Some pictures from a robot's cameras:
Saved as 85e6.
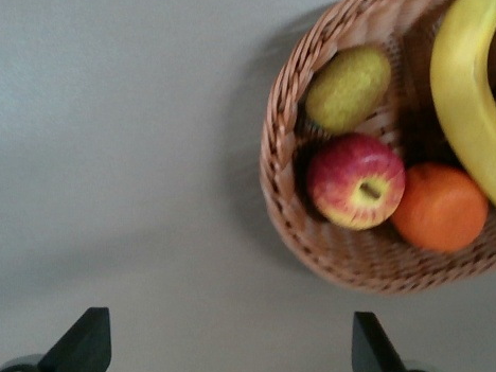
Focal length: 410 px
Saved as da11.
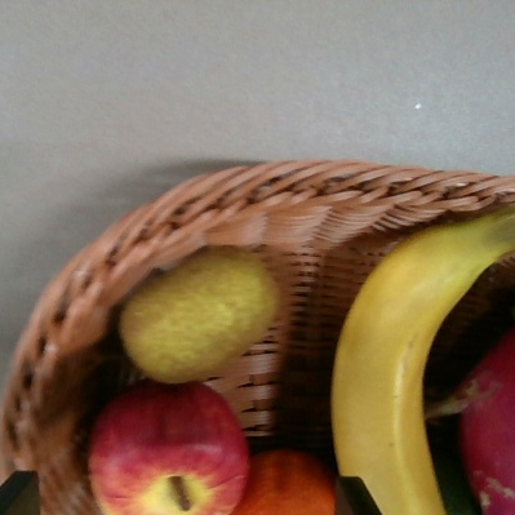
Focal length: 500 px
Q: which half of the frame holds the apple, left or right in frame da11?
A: left
